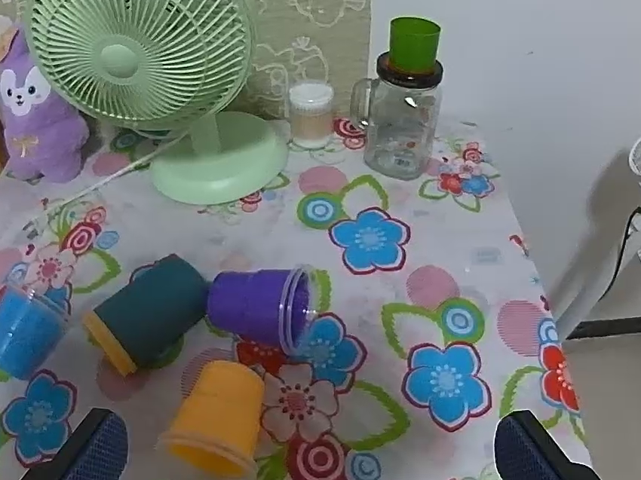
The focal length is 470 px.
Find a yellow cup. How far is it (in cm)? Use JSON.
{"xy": [215, 426], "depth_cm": 31.1}
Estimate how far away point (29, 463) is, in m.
0.35
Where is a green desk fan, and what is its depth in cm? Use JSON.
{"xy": [139, 32], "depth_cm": 31.9}
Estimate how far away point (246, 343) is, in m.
0.43
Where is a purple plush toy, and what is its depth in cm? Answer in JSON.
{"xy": [43, 127], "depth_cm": 51.4}
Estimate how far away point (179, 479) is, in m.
0.35
